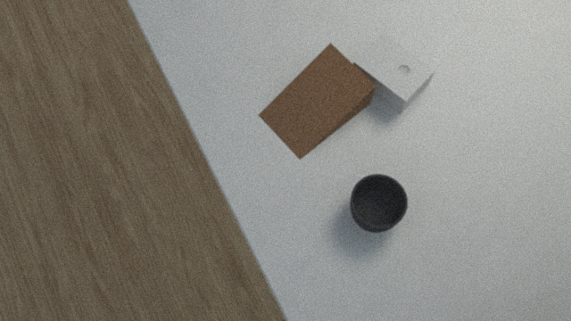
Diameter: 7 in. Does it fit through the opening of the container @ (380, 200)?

no

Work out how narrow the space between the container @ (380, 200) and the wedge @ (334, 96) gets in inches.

4 in

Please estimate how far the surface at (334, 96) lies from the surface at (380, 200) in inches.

7 in

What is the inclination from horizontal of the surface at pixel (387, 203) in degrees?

0°

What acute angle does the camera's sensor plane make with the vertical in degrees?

68°

